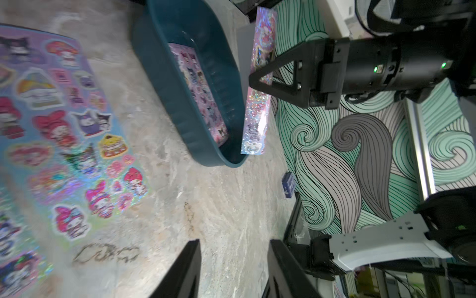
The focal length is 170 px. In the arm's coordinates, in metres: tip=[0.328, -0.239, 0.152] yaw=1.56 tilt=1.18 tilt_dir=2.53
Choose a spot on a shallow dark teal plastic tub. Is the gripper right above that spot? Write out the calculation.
Shallow dark teal plastic tub: pixel (182, 22)
Spot straight below the gripper: (123, 238)
Error right in the picture ≈ 0.008 m
Error up in the picture ≈ 0.314 m
Picture right, in the arm's axes = (cos(yaw), sin(yaw)) = (cos(1.56), sin(1.56)) = (0.011, 1.000)
Picture up, in the arm's axes = (-sin(yaw), cos(yaw)) = (-1.000, 0.011)
Move = error right * picture right + error up * picture up = 0.008 * (0.011, 1.000) + 0.314 * (-1.000, 0.011) = (-0.314, 0.011) m
New position = tip + move = (0.328, -0.239) + (-0.314, 0.011) = (0.014, -0.228) m
Distance to move = sqrt((-0.314)^2 + 0.011^2) = 0.314 m
Lined up (within 0.02 m)? 0.314 >= 0.02, so no
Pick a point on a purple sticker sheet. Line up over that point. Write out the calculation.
Purple sticker sheet: pixel (184, 53)
Spot straight below the gripper: (123, 238)
Error right in the picture ≈ 0.029 m
Error up in the picture ≈ 0.278 m
Picture right, in the arm's axes = (cos(yaw), sin(yaw)) = (cos(1.56), sin(1.56)) = (0.011, 1.000)
Picture up, in the arm's axes = (-sin(yaw), cos(yaw)) = (-1.000, 0.011)
Move = error right * picture right + error up * picture up = 0.029 * (0.011, 1.000) + 0.278 * (-1.000, 0.011) = (-0.278, 0.032) m
New position = tip + move = (0.328, -0.239) + (-0.278, 0.032) = (0.050, -0.207) m
Distance to move = sqrt((-0.278)^2 + 0.032^2) = 0.280 m
Lined up to begin with (within 0.02 m)? 0.280 >= 0.02, so no
